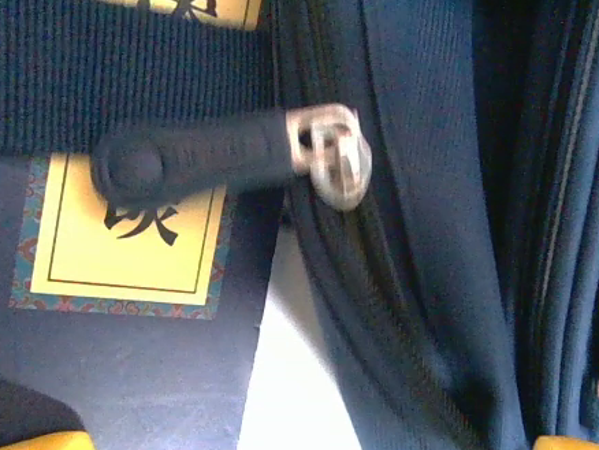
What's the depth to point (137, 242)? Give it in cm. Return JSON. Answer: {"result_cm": 9.6}
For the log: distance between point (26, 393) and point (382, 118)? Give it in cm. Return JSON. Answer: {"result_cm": 7.5}
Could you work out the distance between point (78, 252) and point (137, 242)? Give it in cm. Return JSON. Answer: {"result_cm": 1.0}
